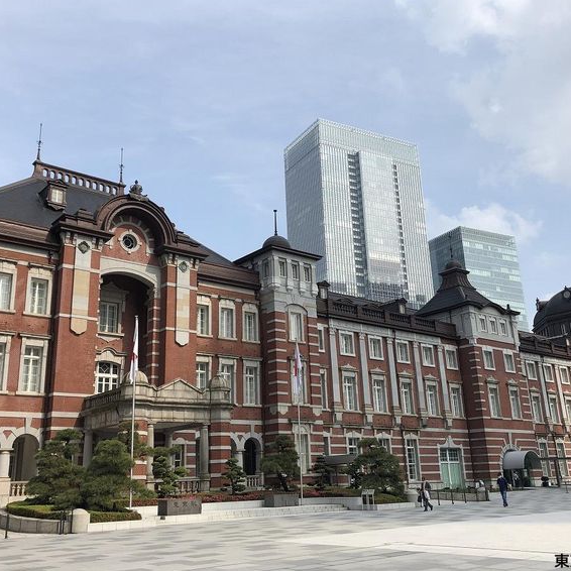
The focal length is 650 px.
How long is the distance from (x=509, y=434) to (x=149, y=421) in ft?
108

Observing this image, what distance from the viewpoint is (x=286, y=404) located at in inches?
1462

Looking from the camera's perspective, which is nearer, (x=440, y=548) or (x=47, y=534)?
(x=440, y=548)

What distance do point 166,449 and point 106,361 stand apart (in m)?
8.21

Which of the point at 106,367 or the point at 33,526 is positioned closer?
the point at 33,526

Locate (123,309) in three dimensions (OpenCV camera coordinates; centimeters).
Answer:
(-882, 129, 3519)

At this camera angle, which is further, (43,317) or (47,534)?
(43,317)

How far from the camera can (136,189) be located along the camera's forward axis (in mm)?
36591

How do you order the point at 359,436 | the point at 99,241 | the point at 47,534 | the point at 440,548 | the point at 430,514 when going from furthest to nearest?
the point at 359,436
the point at 99,241
the point at 430,514
the point at 47,534
the point at 440,548

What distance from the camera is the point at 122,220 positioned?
114 ft

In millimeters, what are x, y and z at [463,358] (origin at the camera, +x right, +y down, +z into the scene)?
(14009, 5756, 51039)

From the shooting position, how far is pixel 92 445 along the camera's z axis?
30.3m

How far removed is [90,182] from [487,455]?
33922 millimetres

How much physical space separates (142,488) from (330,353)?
19443 millimetres

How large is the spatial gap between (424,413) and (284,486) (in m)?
17.9

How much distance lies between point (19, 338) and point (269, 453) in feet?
48.5

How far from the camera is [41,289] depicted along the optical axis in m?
31.5

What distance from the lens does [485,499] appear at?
120 feet

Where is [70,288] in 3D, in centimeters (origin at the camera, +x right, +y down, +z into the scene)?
(-1044, 12, 3130)

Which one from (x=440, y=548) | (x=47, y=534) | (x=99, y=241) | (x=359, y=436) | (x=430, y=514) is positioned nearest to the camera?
(x=440, y=548)

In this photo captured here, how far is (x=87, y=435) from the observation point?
97.4ft

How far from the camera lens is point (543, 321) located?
76.5 meters

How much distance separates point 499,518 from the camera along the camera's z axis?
77.9ft
